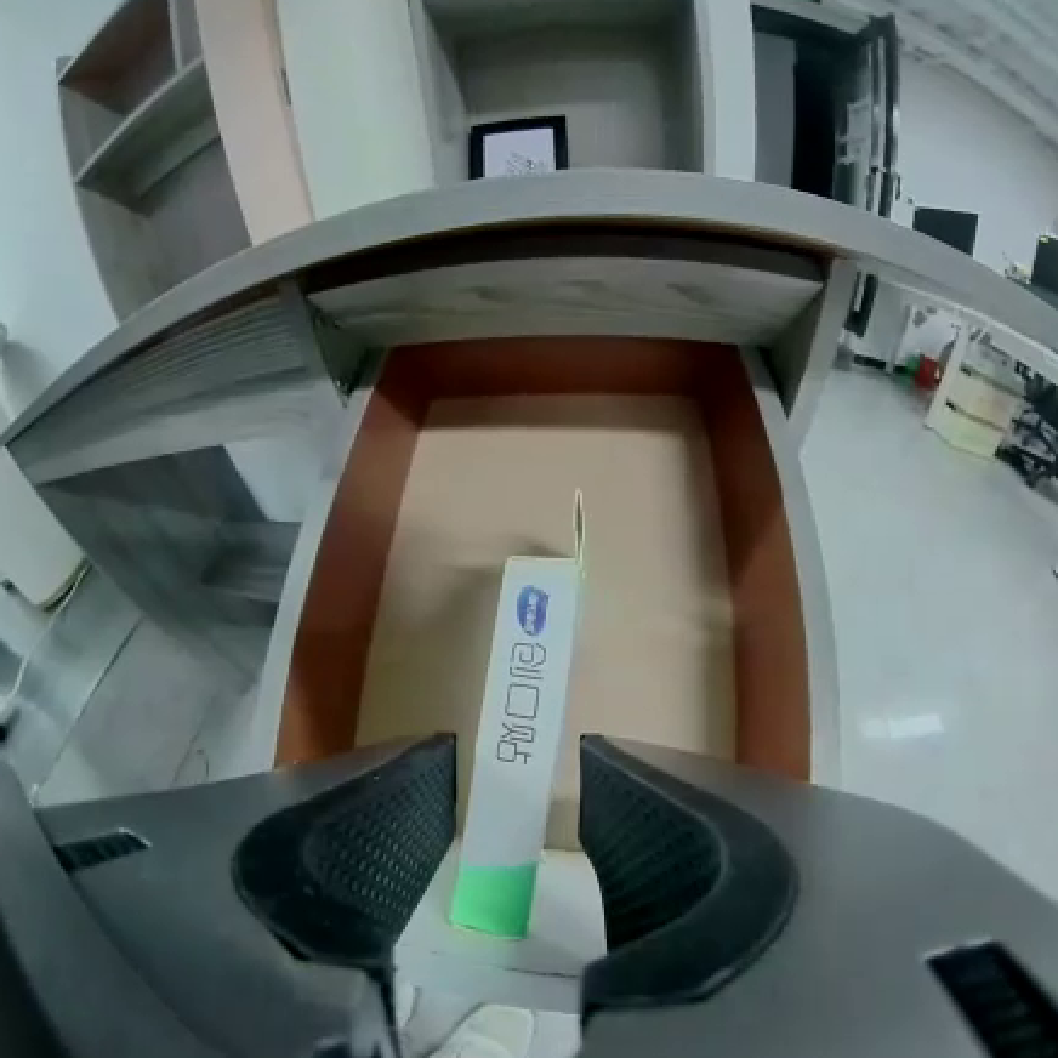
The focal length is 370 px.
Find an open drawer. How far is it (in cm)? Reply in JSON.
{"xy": [323, 607], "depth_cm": 14.0}
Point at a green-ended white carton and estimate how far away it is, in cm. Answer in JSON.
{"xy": [532, 656], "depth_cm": 10.2}
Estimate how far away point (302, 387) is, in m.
0.155
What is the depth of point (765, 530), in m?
0.127
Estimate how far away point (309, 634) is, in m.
0.130
